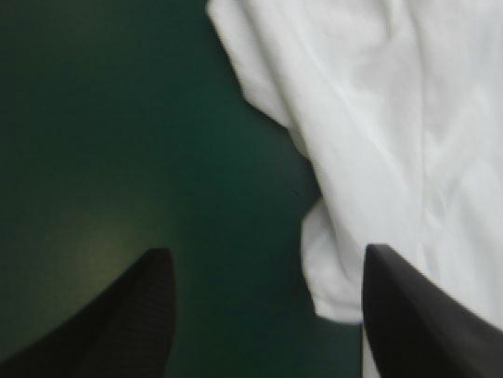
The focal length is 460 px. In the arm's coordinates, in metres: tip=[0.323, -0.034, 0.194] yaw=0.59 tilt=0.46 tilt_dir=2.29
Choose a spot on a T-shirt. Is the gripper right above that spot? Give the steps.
T-shirt: at (411, 74)
Spot straight below the gripper: (282, 239)
Offset right in the picture ~ 0.068 m
Offset up in the picture ~ 0.081 m
Picture right, in the arm's axes = (cos(yaw), sin(yaw)) = (cos(0.59), sin(0.59)) = (0.831, 0.556)
Picture up, in the arm's axes = (-sin(yaw), cos(yaw)) = (-0.556, 0.831)
Move = offset right * picture right + offset up * picture up = 0.068 * (0.831, 0.556) + 0.081 * (-0.556, 0.831) = (0.011, 0.105) m
New position = tip + move = (0.323, -0.034) + (0.011, 0.105) = (0.334, 0.071) m
Distance to move = sqrt(0.011**2 + 0.105**2) = 0.106 m
Lined up (within 0.02 m)? 0.106 >= 0.02, so no
